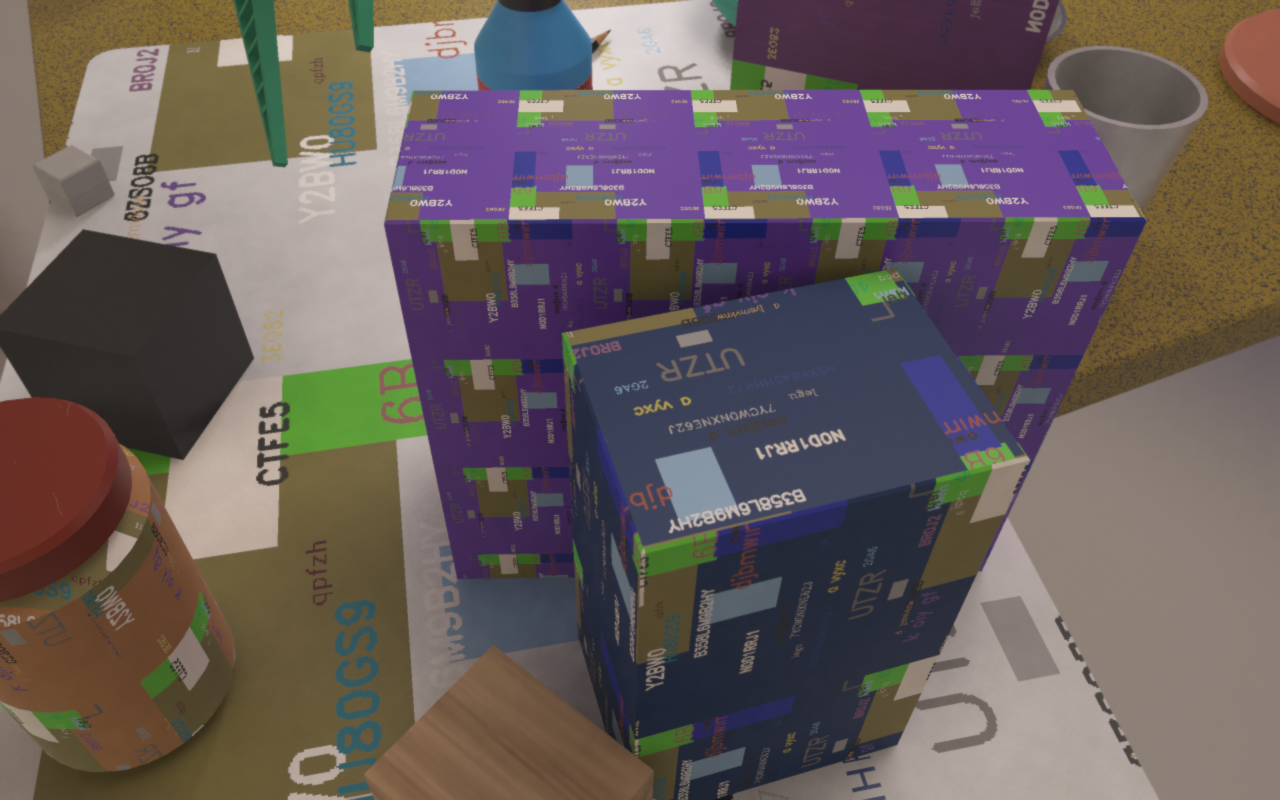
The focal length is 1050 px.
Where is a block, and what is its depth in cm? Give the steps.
Position in the image: (74, 180)
Edges: (59, 151), (89, 208)
Span in pixels = sqrt((89 - 59)**2 + (208 - 151)**2) = 64 px
True span ~ 3.1 cm
Depth = focal length * true span / span in pixels = 1050 * 3.1 / 64 = 50.9 cm
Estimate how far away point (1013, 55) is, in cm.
50.1
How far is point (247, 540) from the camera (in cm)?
40.3
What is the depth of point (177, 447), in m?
0.423
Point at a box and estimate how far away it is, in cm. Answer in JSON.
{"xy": [774, 525], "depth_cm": 22.7}
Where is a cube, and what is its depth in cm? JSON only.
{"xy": [131, 338], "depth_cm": 39.1}
